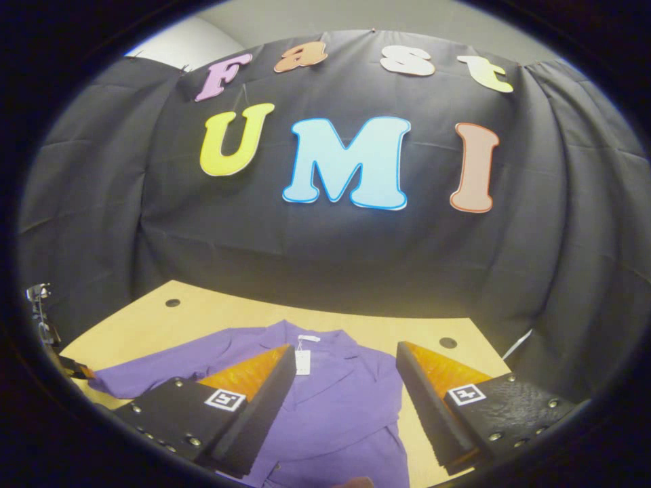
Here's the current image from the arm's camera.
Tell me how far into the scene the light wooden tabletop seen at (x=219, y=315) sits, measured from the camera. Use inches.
21.1 inches
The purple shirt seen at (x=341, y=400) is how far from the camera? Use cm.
29.1 centimetres
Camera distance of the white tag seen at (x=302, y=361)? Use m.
0.397 metres
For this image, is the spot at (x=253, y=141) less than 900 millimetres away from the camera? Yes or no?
yes
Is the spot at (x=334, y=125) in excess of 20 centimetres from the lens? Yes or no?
yes
